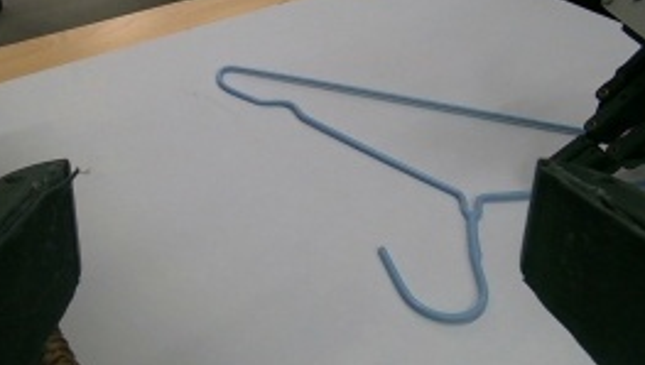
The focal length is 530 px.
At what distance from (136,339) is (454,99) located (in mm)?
311

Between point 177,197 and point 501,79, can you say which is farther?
point 501,79

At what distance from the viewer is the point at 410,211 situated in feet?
1.131

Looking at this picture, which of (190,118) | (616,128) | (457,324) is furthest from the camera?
(190,118)

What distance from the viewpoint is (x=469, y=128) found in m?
0.418

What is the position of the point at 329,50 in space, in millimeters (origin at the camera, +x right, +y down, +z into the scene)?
(6, -120, 481)

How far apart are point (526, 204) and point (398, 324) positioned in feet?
0.446

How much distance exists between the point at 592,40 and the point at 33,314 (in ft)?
1.930

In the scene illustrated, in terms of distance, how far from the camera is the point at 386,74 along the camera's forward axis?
0.462 meters

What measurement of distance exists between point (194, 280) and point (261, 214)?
0.062 metres

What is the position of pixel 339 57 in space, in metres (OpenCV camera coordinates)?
(0.014, -0.111, 0.473)

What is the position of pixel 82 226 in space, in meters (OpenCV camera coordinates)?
(-0.140, 0.026, 0.296)

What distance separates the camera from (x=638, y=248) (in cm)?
7.8

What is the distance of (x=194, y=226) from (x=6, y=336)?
246 mm

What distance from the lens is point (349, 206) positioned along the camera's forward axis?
0.339m

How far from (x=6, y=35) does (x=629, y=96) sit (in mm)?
1679

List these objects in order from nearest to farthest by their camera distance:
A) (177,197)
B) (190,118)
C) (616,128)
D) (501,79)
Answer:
1. (177,197)
2. (616,128)
3. (190,118)
4. (501,79)

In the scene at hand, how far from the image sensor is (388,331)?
0.915 feet

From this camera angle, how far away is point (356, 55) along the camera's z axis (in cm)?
48.2

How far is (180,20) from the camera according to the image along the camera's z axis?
525 mm

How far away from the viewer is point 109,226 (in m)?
0.299

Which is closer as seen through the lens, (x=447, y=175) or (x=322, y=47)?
(x=447, y=175)

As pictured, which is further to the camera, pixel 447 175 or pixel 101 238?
pixel 447 175
